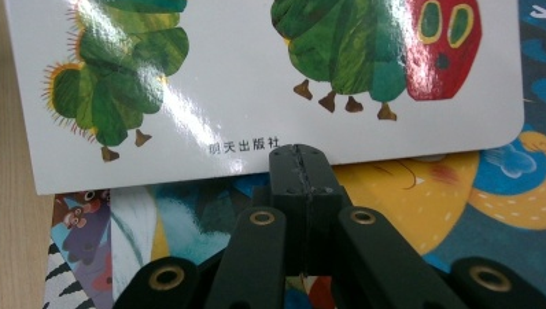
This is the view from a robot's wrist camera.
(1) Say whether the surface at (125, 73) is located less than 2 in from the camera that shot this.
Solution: nope
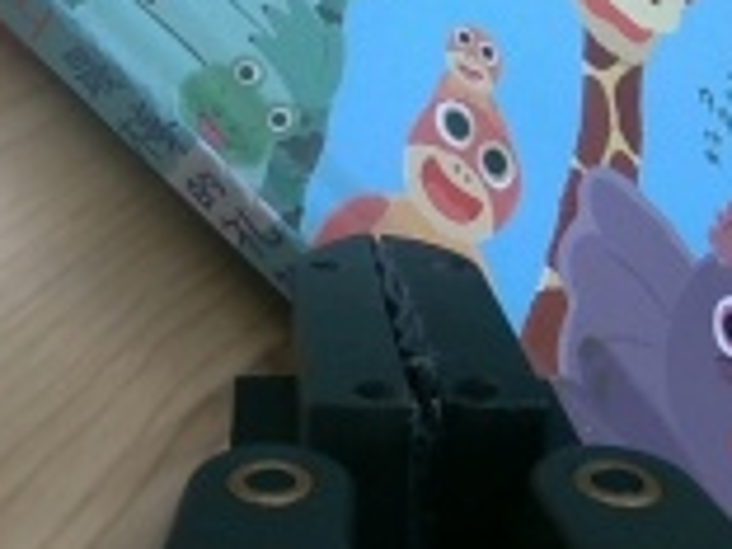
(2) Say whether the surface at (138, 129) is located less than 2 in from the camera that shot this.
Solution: nope
